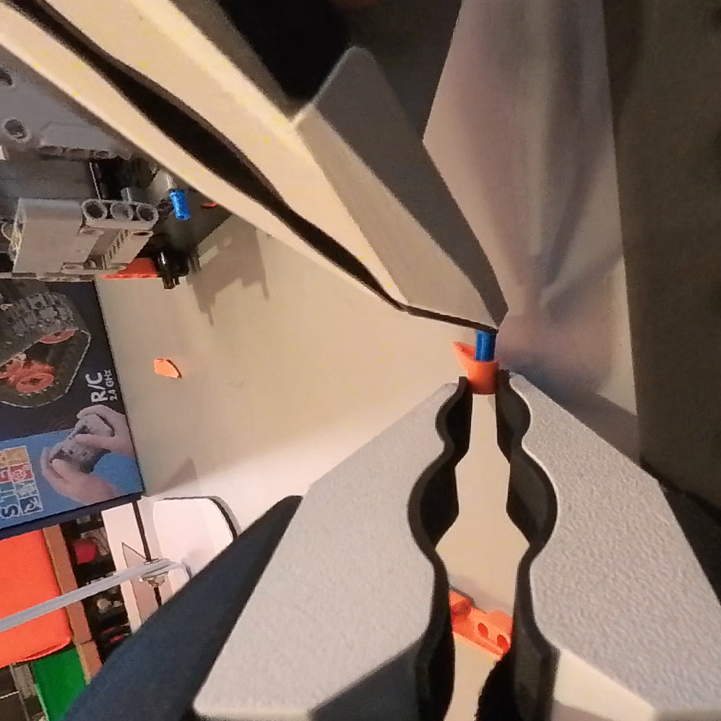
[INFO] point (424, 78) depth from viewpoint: 0.107 m.
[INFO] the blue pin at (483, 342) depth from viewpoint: 0.134 m.
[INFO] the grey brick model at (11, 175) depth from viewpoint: 0.229 m.
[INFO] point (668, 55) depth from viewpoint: 0.087 m.
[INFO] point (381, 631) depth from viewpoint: 0.069 m.
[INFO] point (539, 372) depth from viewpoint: 0.139 m.
